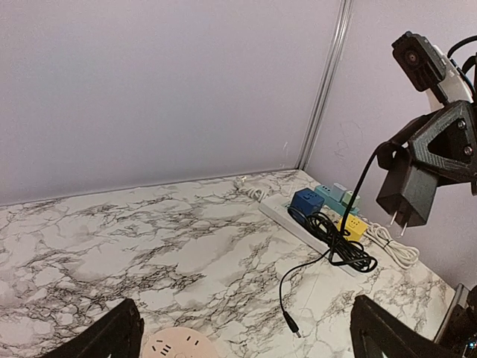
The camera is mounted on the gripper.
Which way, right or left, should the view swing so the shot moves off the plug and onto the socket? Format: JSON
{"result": "left"}
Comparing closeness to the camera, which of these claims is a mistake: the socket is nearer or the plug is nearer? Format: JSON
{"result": "the socket is nearer"}
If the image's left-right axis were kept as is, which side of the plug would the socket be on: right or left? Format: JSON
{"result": "left"}
